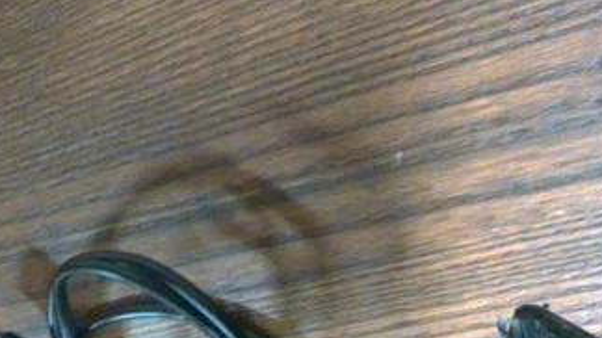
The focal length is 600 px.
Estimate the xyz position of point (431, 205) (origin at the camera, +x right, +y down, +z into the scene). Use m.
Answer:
(0.026, 0.007, 0.131)

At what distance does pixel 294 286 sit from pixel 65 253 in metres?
0.062

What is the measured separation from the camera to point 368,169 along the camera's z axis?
133mm

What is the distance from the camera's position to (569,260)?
12.7 cm

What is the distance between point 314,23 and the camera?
0.425ft

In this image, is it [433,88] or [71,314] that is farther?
[71,314]

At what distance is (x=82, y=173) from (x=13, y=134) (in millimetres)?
24

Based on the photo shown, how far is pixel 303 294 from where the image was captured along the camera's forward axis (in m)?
0.141

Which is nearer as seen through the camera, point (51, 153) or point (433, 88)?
point (433, 88)

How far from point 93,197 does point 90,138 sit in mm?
15

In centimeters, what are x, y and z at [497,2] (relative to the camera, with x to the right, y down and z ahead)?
(3.8, -3.3, 12.1)

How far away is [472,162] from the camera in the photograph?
0.418ft

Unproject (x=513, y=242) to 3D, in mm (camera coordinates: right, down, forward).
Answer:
(42, 14, 129)

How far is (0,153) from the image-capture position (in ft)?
0.510

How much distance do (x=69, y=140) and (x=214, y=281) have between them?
0.051 metres

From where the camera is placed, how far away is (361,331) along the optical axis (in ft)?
0.458

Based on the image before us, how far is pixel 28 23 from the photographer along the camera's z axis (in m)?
0.147

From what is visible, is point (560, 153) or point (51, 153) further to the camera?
point (51, 153)

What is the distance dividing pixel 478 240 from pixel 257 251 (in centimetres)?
4.8

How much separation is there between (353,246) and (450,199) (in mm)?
23

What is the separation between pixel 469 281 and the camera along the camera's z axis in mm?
132
